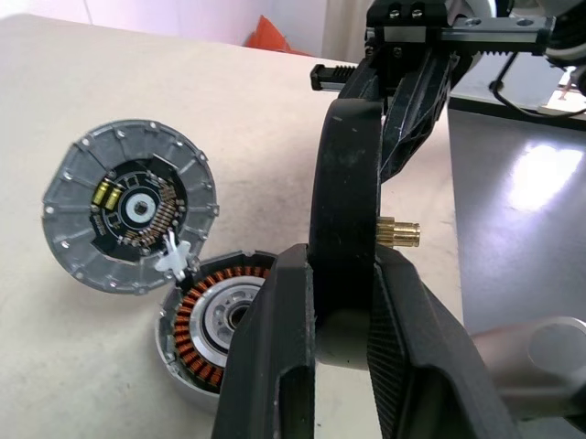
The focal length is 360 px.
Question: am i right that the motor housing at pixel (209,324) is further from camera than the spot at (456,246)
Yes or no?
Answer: no

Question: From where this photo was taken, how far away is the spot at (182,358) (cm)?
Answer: It's 18.1 cm away.

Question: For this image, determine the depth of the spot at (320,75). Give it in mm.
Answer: Roughly 194 mm.

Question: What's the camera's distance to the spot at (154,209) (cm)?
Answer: I'd estimate 19.3 cm.

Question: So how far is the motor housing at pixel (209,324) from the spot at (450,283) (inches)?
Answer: Roughly 6.8 in in a straight line.

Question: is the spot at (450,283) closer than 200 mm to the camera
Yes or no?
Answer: no

